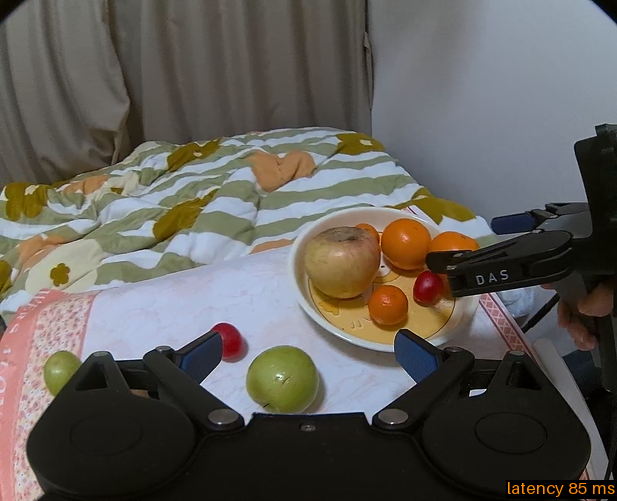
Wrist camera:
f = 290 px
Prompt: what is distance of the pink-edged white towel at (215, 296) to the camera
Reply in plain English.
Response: From the lens, the pink-edged white towel at (215, 296) is about 0.296 m away.

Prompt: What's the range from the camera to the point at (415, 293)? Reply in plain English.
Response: The camera sees the point at (415, 293) at a depth of 0.275 m.

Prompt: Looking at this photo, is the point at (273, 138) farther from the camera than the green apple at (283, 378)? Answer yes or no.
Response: yes

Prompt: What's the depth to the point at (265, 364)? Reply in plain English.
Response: Looking through the camera, the point at (265, 364) is about 0.195 m away.

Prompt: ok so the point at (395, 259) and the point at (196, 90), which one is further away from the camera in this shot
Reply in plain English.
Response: Comparing the point at (395, 259) with the point at (196, 90), the object at greater depth is the point at (196, 90).

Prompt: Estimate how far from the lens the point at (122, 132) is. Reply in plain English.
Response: The depth of the point at (122, 132) is 0.948 m.

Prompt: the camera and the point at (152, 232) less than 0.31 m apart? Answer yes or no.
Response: no

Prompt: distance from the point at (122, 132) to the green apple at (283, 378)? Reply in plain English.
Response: The straight-line distance between the point at (122, 132) and the green apple at (283, 378) is 1.277 m.

